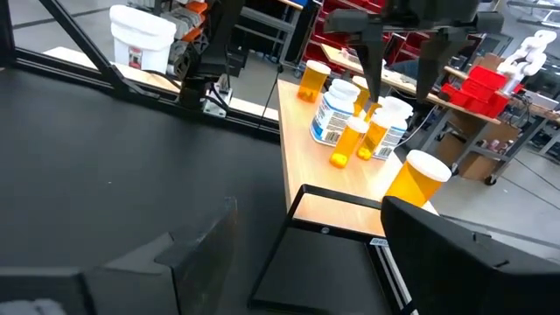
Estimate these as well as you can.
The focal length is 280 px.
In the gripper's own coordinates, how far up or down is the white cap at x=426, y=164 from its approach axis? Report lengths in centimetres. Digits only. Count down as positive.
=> +5.3
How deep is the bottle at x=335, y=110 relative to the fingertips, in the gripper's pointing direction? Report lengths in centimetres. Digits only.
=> 27.2
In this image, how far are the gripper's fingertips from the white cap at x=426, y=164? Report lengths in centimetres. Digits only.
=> 22.9
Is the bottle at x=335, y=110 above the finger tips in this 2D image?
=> yes
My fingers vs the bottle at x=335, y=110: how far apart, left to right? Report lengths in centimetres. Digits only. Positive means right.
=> +5.9
